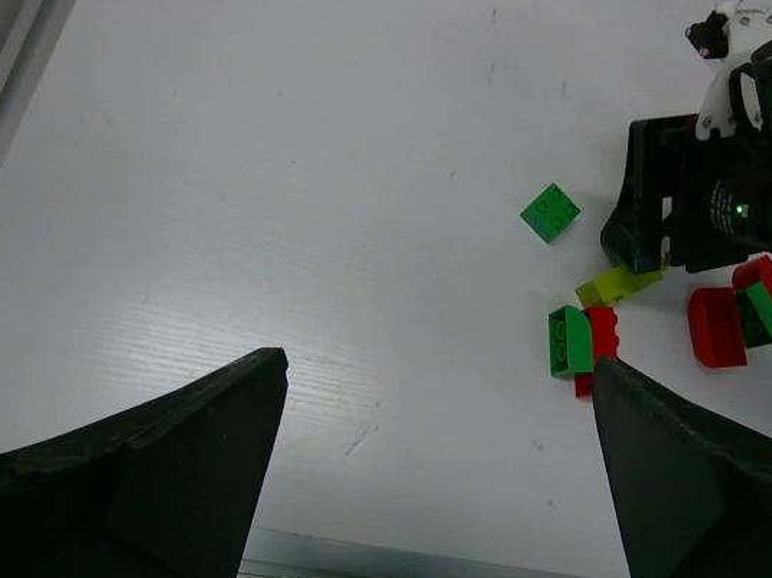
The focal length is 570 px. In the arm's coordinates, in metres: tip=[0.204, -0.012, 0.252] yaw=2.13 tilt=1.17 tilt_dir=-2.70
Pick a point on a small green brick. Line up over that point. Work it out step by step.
Small green brick: pixel (550, 214)
Going straight down, the gripper lands at: (356, 420)
Offset right in the picture ≈ 0.134 m
Offset up in the picture ≈ 0.153 m
Picture right, in the arm's axes = (cos(yaw), sin(yaw)) = (cos(2.13), sin(2.13)) = (-0.531, 0.848)
Picture up, in the arm's axes = (-sin(yaw), cos(yaw)) = (-0.848, -0.531)
Move = offset right × picture right + offset up × picture up = 0.134 × (-0.531, 0.848) + 0.153 × (-0.848, -0.531) = (-0.201, 0.032) m
New position = tip + move = (0.204, -0.012) + (-0.201, 0.032) = (0.003, 0.020) m
Distance to move = √((-0.201)² + 0.032²) = 0.204 m
Lined up to begin with (within 0.02 m)? 0.204 ≥ 0.02, so no
